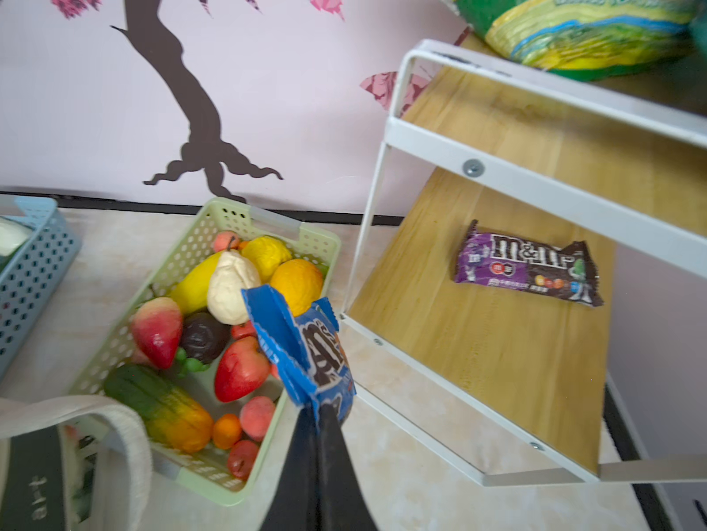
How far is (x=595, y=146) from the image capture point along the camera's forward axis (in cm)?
12.2

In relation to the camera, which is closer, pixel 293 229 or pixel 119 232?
pixel 293 229

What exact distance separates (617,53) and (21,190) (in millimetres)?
822

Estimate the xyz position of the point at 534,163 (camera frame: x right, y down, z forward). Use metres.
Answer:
(0.065, -0.035, 0.116)

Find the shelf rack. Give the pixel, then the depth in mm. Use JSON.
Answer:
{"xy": [501, 359], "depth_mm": 262}

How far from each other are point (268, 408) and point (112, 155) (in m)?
0.46

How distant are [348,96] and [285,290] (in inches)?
10.56

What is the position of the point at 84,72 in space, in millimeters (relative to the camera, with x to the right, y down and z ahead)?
(-368, -247, 352)

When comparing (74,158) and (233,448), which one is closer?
(233,448)

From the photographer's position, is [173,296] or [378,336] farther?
[173,296]

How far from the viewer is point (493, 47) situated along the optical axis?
6.14 inches

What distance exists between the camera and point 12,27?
12.00 inches

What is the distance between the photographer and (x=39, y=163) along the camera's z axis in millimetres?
448

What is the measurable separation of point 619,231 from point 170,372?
16.27 inches

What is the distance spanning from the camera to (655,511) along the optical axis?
0.39 meters

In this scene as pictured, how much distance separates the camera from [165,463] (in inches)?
9.95

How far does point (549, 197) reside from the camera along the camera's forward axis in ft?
0.38

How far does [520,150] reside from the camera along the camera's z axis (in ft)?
0.39
